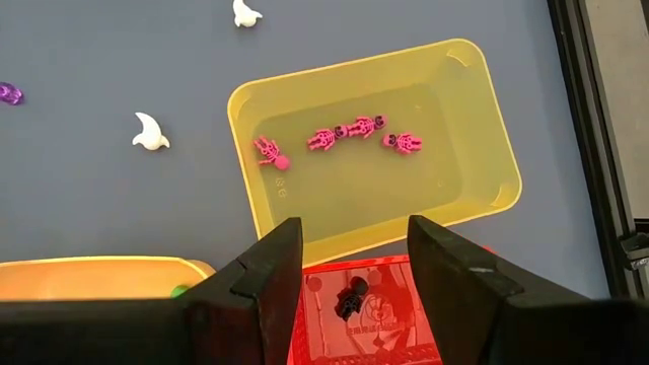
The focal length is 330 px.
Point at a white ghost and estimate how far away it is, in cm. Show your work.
Location: (149, 138)
Edge pixels: (150, 149), (153, 119)
Apparent size = √((153 - 150)² + (149 - 119)²) = 30 px
True size ≈ 2.5 cm
Distance = focal length · true size / apparent size = 330 · 2.5 / 30 = 27.5 cm
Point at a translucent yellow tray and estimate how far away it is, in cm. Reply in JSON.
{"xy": [355, 187], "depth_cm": 28.2}
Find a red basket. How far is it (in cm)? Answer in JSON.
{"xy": [383, 338], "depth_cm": 27.4}
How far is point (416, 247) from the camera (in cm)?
9.8
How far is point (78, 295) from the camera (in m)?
0.254
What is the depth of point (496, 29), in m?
0.309
